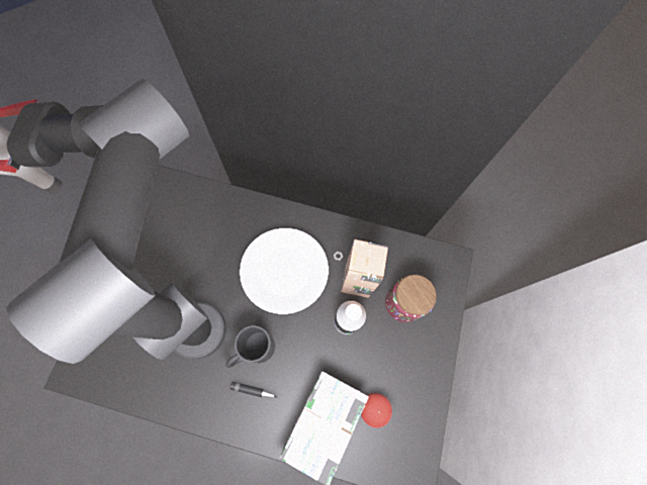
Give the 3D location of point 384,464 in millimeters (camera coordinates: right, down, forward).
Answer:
(124, 452, 775)

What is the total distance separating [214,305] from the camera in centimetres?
86.6

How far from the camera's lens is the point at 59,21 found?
2112 millimetres

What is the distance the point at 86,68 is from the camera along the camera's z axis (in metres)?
2.019

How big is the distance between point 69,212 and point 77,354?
5.515 ft

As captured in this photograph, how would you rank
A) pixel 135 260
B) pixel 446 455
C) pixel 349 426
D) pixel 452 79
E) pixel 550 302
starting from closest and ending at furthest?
pixel 349 426
pixel 452 79
pixel 135 260
pixel 550 302
pixel 446 455

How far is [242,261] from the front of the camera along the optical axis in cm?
87.6

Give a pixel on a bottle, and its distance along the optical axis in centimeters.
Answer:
[350,317], 72.4 centimeters

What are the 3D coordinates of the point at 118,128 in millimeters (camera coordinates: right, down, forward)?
(-247, -137, 461)

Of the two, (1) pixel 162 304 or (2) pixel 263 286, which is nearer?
(1) pixel 162 304

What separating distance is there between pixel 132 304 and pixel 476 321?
1.264m

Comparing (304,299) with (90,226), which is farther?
(304,299)

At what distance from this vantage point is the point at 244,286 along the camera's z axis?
858mm

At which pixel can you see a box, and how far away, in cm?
(364, 268), 70.7 cm

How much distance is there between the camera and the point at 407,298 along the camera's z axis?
0.769m

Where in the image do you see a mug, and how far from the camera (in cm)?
[252,347], 83.6 cm

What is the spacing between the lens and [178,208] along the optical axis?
36.92 inches

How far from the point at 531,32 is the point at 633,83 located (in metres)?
2.032

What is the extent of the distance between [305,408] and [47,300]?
0.493m

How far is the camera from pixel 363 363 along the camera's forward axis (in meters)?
0.836
